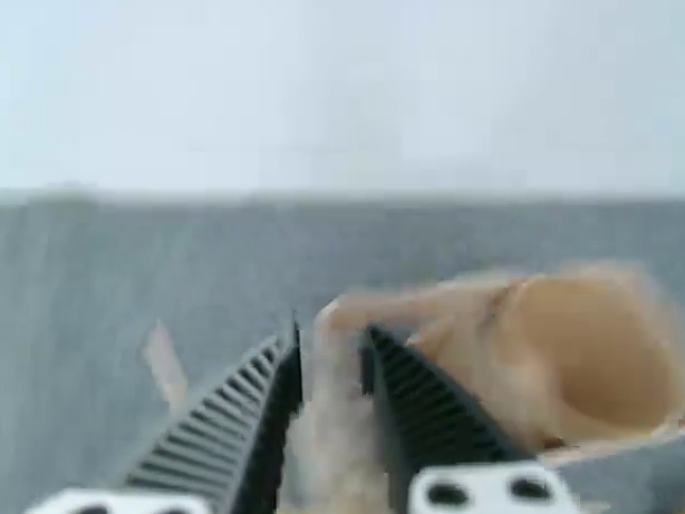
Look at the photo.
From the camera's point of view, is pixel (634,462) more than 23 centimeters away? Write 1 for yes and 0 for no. 1
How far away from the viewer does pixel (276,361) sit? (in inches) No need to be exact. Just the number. 4
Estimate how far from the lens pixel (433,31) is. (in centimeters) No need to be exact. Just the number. 35
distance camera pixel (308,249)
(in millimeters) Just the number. 397
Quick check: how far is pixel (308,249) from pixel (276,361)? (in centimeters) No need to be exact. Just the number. 29
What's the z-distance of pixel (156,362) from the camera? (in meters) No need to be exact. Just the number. 0.33
